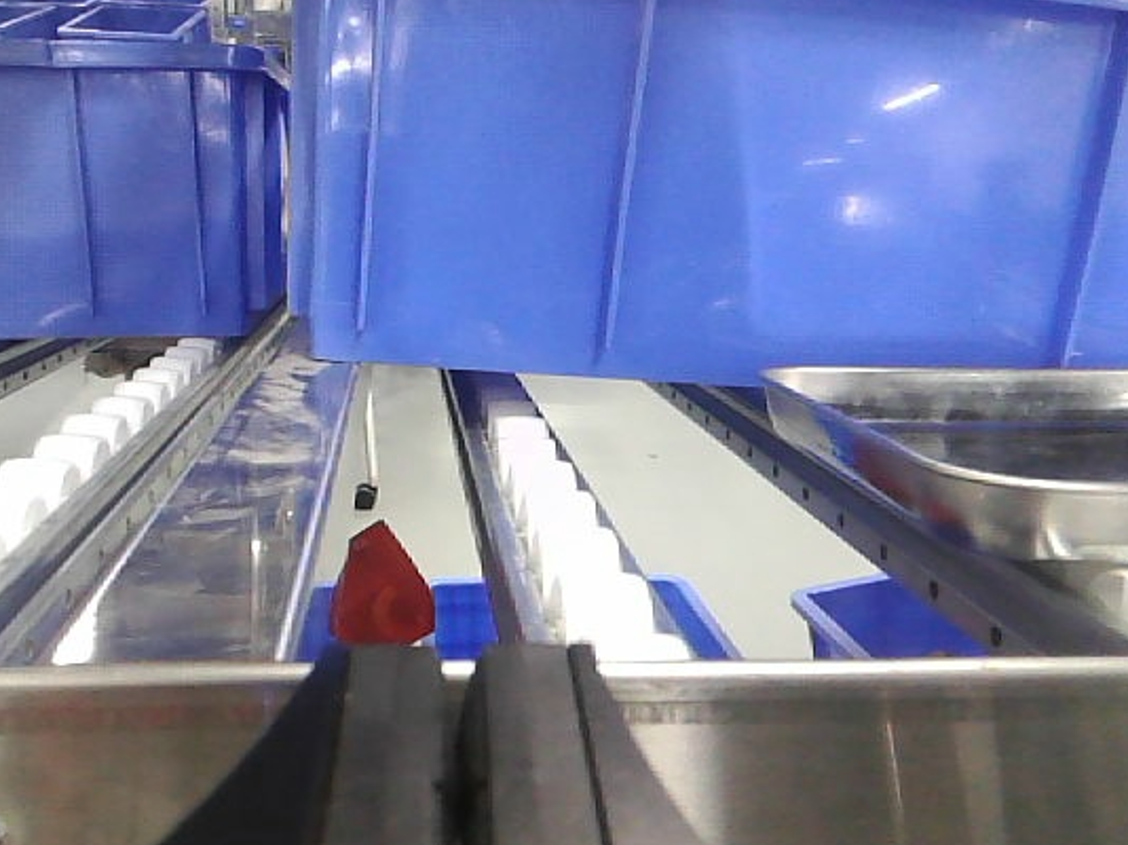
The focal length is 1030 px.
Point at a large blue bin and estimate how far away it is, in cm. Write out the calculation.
Location: (30, 189)
Edge pixels: (36, 41), (36, 334)
Size in pixels = 334 - 41 = 293 px
Real size ≈ 16.5 cm
Distance = focal length × real size / size in pixels = 1030 × 16.5 / 293 = 58.0 cm
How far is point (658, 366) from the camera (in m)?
0.439
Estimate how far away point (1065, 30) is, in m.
0.389
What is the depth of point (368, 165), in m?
0.394
